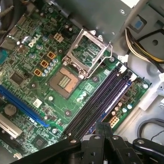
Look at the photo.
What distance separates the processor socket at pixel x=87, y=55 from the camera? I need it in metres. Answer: The processor socket at pixel x=87, y=55 sits about 0.250 m away.
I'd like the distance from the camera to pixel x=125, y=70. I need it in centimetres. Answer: 23.8 cm.
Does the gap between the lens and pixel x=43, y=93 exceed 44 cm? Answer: no
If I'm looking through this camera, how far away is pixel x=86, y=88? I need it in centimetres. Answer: It's 25.3 cm away.
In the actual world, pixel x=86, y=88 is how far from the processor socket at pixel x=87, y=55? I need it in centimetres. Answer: Around 5.6 cm.
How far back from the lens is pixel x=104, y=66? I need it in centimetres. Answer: 24.2 cm, roughly.
